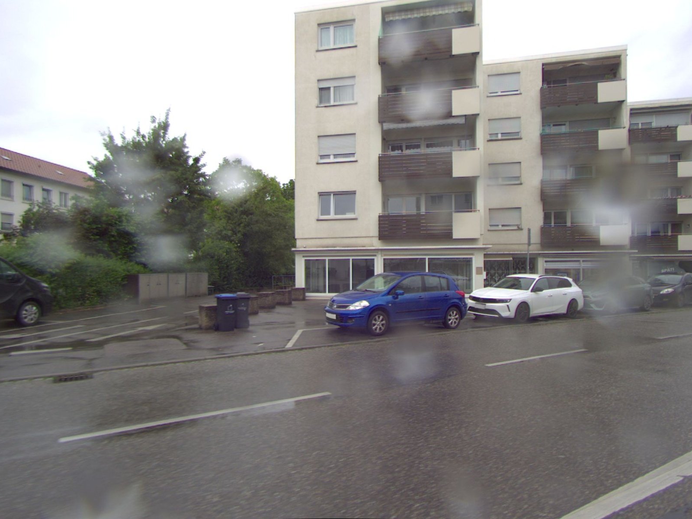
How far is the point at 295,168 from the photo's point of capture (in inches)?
855

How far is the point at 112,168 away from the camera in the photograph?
2186 centimetres

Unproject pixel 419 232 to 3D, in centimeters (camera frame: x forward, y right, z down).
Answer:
(2016, 346, -125)

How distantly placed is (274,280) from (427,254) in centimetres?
1985

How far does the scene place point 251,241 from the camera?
106ft

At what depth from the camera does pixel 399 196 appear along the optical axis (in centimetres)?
2220

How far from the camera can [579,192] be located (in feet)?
85.7

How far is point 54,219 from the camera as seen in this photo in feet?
56.1

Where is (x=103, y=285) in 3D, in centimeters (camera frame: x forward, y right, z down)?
(1723, -992, 103)

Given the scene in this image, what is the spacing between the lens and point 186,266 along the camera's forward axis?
23215mm

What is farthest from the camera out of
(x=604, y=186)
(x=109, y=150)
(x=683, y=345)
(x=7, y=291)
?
(x=604, y=186)

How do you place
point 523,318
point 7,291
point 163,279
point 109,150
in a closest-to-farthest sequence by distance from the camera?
1. point 7,291
2. point 523,318
3. point 163,279
4. point 109,150

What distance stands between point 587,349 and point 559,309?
714 cm

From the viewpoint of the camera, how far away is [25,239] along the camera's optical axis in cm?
1452

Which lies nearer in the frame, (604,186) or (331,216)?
(331,216)

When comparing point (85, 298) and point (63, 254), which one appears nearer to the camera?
point (63, 254)

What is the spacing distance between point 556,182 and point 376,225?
13.2 m

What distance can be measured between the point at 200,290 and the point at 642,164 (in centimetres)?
3658

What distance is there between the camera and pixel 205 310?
36.7 feet

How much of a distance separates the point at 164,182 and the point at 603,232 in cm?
2531

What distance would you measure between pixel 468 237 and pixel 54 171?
128ft

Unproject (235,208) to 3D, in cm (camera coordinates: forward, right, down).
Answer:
(3166, -824, -366)

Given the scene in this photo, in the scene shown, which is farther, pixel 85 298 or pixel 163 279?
pixel 163 279
